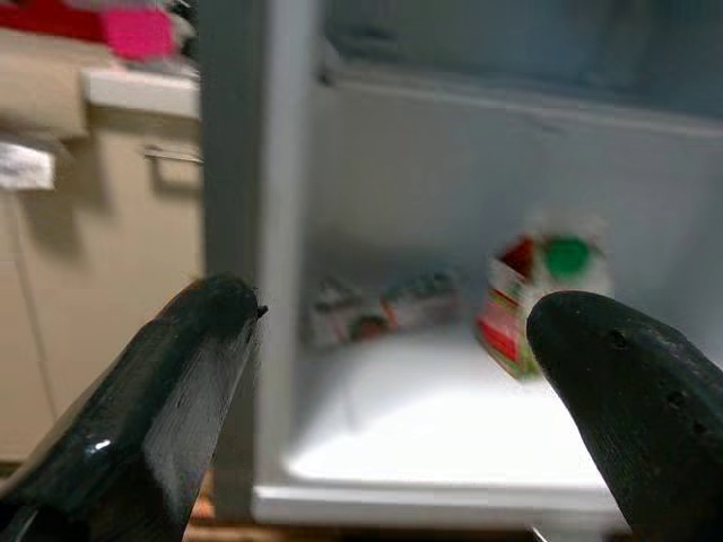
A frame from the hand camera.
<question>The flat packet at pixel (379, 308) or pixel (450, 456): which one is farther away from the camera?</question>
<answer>flat packet at pixel (379, 308)</answer>
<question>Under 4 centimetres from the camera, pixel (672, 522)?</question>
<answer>no</answer>
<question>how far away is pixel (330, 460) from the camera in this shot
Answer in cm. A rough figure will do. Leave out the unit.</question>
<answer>26</answer>
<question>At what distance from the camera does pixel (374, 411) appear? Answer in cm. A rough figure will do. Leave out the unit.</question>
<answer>30</answer>
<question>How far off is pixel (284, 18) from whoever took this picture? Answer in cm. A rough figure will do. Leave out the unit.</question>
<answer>14</answer>
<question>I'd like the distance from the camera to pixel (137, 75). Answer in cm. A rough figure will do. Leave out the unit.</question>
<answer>53</answer>
